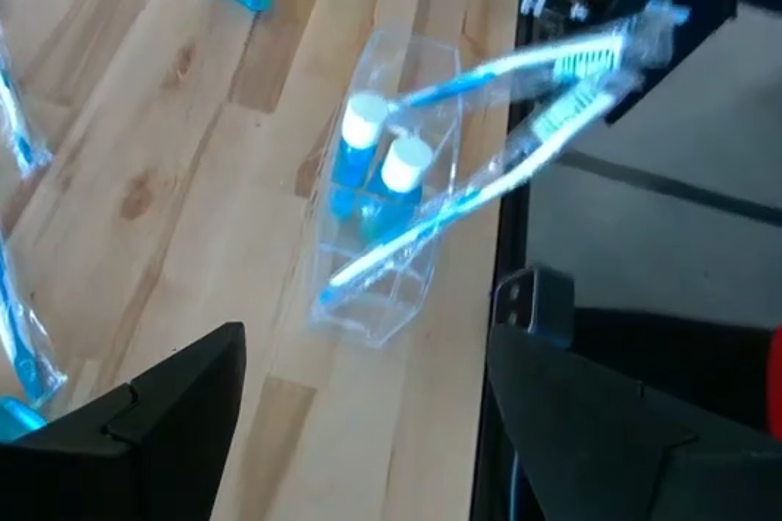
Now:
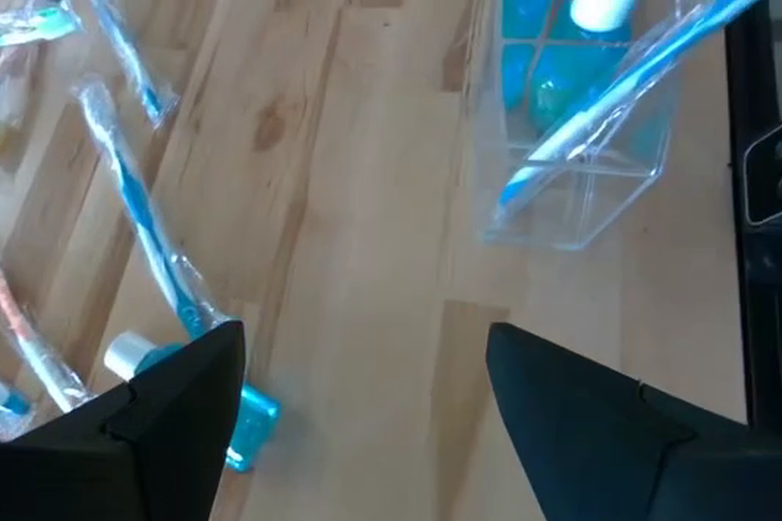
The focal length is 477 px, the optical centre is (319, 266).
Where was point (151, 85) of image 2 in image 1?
[26, 136]
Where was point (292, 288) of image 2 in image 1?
[133, 352]
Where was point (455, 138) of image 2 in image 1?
[297, 237]
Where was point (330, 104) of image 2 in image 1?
[196, 188]
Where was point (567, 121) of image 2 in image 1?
[376, 247]
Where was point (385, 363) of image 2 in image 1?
hidden
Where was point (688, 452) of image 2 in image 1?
on the gripper
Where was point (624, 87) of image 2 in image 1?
[410, 235]
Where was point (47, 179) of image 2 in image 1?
out of view
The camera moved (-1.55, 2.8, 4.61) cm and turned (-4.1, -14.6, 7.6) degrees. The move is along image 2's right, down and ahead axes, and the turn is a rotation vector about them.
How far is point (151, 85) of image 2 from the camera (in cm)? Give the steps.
Match in image 1: (26, 136)
Lens distortion: small
With the camera's turn undone = (26, 136) rotated by (4.1, 14.6, -7.6) degrees = (155, 145)
Disparity in y = 145 − 85 = 60 px
Pixels from centre = 145 − 266 = -121 px
Depth = (focal length × move down − pixels from centre × move ahead) / disparity = (477 × 2.8 − (-121) × 4.61) / 60 = (1335.6 − (-557.81)) / 60 = 1893.41 / 60 = 31.6 cm
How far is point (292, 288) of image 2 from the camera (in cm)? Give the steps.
Match in image 1: (133, 352)
Lens distortion: small
With the camera's turn undone = (133, 352) rotated by (4.1, 14.6, -7.6) degrees = (274, 327)
Disparity in y = 327 − 288 = 39 px
Pixels from centre = 327 − 266 = 61 px
Depth = (focal length × move down − pixels from centre × move ahead) / disparity = (477 × 2.8 − 61 × 4.61) / 39 = (1335.6 − 281.21) / 39 = 1054.39 / 39 = 27.0 cm
